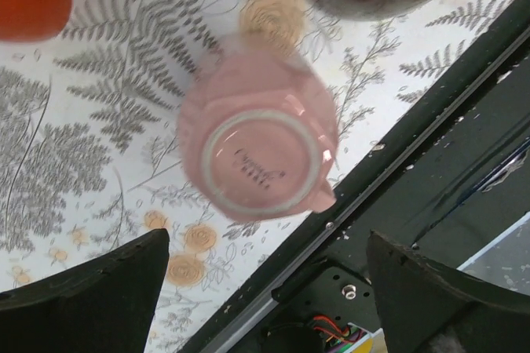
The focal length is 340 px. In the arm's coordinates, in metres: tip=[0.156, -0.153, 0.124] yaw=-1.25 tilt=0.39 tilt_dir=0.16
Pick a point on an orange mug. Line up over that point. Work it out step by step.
Orange mug: at (1, 20)
Going straight down, the gripper lands at: (257, 144)
Error right in the picture ≈ -0.125 m
Error up in the picture ≈ 0.083 m
Picture right, in the arm's axes = (cos(yaw), sin(yaw)) = (cos(-1.25), sin(-1.25)) = (0.315, -0.949)
Picture up, in the arm's axes = (-sin(yaw), cos(yaw)) = (0.949, 0.315)
Move = error right * picture right + error up * picture up = -0.125 * (0.315, -0.949) + 0.083 * (0.949, 0.315) = (0.039, 0.145) m
Goal = tip + move = (0.156, -0.153) + (0.039, 0.145) = (0.195, -0.008) m
Distance to move = sqrt(0.039^2 + 0.145^2) = 0.150 m
Lined up to begin with (within 0.02 m)? 0.150 >= 0.02, so no
